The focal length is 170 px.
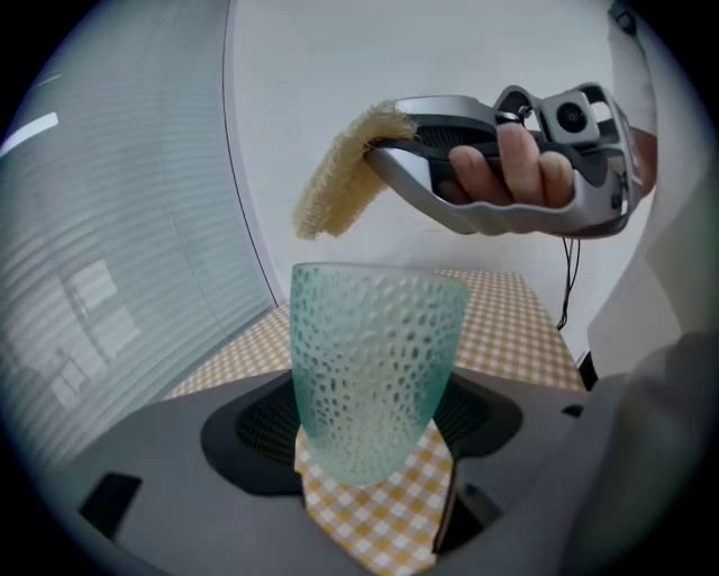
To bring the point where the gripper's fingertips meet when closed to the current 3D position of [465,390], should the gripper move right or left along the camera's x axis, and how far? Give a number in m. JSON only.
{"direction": "right", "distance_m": 0.031}

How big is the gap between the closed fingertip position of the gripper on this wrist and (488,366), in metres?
0.175

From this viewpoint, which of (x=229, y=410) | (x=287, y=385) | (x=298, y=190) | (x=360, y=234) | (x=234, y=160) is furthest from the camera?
(x=360, y=234)

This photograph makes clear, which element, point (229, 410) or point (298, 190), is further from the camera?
point (298, 190)

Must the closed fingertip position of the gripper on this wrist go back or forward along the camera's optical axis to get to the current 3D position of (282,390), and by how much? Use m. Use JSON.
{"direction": "back", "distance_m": 0.051}

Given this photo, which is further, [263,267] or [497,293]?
[263,267]

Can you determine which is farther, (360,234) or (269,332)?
(360,234)

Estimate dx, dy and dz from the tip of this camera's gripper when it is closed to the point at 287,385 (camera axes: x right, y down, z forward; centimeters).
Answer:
(-3.9, -1.2, -4.7)

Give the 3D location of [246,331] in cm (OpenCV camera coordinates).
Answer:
(-26.5, 10.2, 34.2)

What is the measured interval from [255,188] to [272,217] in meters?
0.085

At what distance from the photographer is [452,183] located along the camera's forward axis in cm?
7.5

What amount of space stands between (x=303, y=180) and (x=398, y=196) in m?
0.302

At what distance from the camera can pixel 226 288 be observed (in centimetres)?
32.7

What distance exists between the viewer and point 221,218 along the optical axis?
0.299 m

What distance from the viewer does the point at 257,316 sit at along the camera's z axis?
398 millimetres

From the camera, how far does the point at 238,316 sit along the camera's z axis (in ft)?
1.164

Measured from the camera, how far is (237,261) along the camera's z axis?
0.346m

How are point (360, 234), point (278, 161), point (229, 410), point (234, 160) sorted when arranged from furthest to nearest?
point (360, 234), point (278, 161), point (234, 160), point (229, 410)

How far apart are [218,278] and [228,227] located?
117 millimetres

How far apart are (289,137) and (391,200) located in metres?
0.376

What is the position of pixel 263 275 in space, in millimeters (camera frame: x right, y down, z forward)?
(-254, -32, 404)

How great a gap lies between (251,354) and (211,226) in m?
0.281

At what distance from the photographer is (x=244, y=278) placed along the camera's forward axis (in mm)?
363

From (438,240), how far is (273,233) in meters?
0.468

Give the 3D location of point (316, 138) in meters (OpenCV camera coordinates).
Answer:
(-0.152, -0.502, 0.455)

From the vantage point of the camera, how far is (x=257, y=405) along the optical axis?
0.145ft

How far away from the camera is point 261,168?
343 mm
